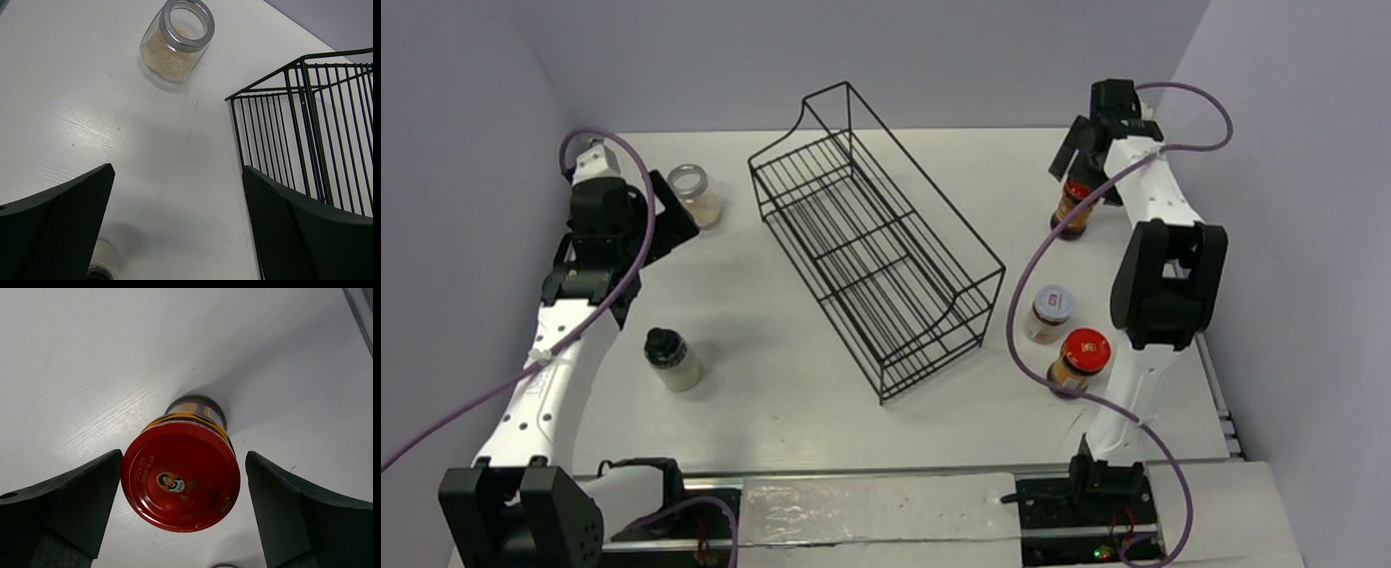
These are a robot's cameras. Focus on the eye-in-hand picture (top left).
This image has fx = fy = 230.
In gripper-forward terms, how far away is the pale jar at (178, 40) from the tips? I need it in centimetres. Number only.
17.8
